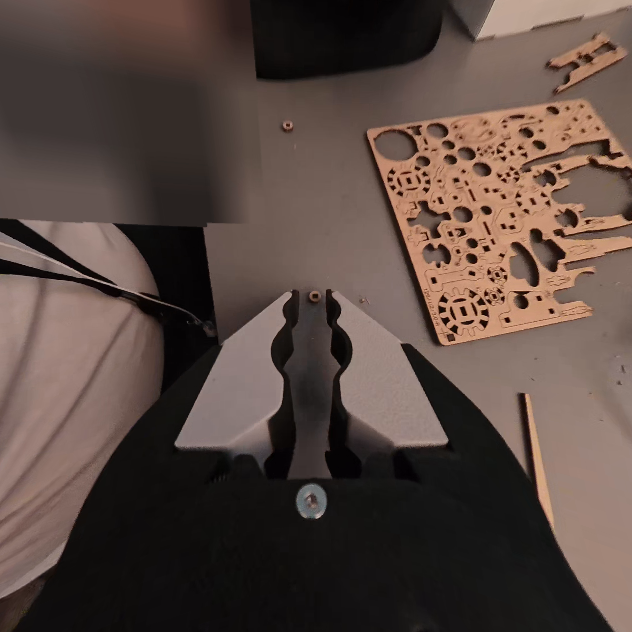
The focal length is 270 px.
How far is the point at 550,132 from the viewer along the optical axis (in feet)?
0.657

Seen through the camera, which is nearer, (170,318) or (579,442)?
(579,442)

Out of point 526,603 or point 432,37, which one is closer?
point 526,603

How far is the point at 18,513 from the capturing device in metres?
0.156

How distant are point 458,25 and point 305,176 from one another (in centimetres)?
21.5

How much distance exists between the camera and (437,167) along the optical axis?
18.9 cm

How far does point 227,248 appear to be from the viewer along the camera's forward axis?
0.171 m

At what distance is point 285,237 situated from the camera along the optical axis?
17.4 cm

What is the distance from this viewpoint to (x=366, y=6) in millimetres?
212

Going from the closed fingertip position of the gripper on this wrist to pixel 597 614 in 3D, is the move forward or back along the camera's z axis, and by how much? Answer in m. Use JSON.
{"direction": "back", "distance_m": 0.112}

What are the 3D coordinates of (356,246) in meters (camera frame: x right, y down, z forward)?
(0.027, -0.046, 0.174)

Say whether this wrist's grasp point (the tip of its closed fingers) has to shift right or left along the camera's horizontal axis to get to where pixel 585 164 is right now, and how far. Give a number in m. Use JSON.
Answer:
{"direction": "right", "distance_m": 0.196}

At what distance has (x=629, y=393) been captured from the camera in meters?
0.151

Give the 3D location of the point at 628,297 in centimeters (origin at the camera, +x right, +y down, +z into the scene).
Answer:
(19.7, -1.2, 16.8)

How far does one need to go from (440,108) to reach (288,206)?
5.91 inches

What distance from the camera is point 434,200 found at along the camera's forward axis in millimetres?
181

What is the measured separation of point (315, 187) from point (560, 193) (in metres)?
0.174

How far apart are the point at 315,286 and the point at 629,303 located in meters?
0.197

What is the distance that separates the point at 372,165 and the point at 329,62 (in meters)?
0.096

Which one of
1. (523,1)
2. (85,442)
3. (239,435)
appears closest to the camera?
(239,435)

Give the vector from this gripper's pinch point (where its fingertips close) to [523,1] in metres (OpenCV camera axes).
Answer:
(0.169, -0.241, 0.061)

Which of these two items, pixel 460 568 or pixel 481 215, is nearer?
pixel 460 568

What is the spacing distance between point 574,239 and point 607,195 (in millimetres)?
55

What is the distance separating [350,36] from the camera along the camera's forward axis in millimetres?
204

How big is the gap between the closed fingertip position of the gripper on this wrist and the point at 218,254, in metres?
0.068

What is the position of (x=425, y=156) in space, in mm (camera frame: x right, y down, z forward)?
(79, -116, 192)

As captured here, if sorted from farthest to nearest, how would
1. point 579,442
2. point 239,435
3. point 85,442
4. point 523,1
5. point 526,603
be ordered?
point 523,1
point 85,442
point 579,442
point 239,435
point 526,603
